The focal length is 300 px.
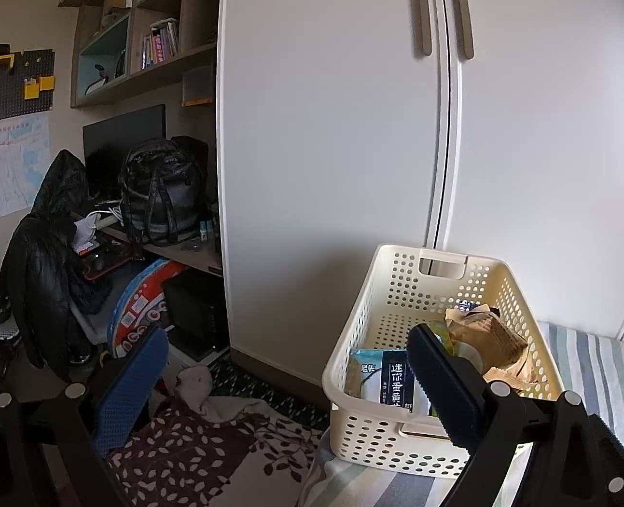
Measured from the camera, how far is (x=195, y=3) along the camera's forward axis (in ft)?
2.222

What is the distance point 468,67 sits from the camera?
1.067ft

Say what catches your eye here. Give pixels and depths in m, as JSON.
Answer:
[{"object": "crumpled tan bag", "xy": [486, 337], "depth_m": 0.202}, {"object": "cream perforated basket", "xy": [389, 295], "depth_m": 0.434}, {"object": "light blue pack", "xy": [384, 382], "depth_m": 0.214}, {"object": "leaf-patterned blanket", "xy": [191, 469], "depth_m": 0.492}, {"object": "jacket-draped chair", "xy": [41, 266], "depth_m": 0.635}, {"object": "black backpack", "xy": [158, 193], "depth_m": 0.780}]

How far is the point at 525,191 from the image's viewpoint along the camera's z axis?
350 mm

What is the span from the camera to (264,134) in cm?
51.6

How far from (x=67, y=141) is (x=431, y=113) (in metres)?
1.905

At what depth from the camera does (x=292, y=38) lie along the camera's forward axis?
42.0 centimetres

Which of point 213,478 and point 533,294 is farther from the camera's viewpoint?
point 213,478

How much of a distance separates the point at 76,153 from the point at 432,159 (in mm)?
1906

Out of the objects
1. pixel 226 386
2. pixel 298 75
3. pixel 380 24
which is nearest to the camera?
pixel 380 24

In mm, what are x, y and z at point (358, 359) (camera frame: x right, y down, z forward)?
(39, 86, 229)

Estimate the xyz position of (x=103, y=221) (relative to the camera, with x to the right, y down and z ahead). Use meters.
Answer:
(-0.840, -0.125, 0.984)

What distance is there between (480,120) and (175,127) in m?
1.273

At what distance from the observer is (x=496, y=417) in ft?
0.187

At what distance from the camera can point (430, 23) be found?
31.7cm

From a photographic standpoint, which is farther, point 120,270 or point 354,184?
point 120,270

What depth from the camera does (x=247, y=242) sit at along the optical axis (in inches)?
24.45

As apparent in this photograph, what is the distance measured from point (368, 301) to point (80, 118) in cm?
196.0
